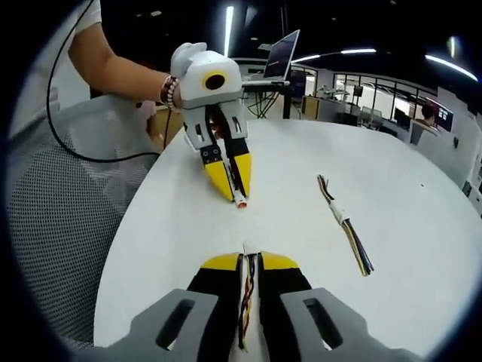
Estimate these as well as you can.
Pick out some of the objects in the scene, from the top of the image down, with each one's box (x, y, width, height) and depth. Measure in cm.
1. laptop: [243, 29, 57, 57], 52.7 cm
2. gray mesh chair: [358, 106, 14, 18], 398.8 cm
3. multicolored wire bundle: [317, 175, 57, 101], 10.1 cm

